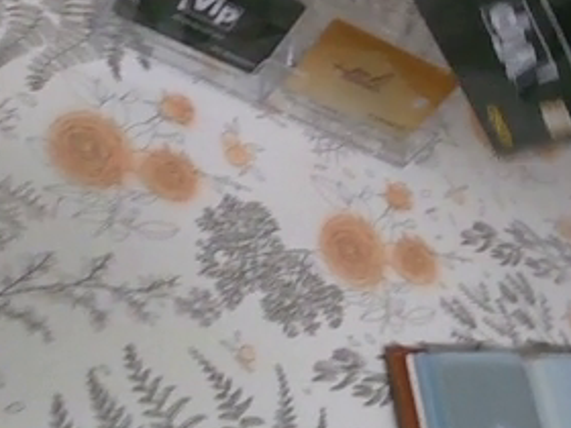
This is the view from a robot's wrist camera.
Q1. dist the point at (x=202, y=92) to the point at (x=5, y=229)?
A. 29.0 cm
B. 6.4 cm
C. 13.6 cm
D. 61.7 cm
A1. C. 13.6 cm

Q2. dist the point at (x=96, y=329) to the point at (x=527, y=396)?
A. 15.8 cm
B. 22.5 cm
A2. B. 22.5 cm

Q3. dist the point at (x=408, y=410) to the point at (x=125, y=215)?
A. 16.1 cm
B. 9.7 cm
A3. A. 16.1 cm

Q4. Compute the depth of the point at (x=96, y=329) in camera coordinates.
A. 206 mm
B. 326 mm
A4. B. 326 mm

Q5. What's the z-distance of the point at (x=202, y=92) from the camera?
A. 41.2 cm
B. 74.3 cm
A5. A. 41.2 cm

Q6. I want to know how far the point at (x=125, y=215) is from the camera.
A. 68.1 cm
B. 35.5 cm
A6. B. 35.5 cm

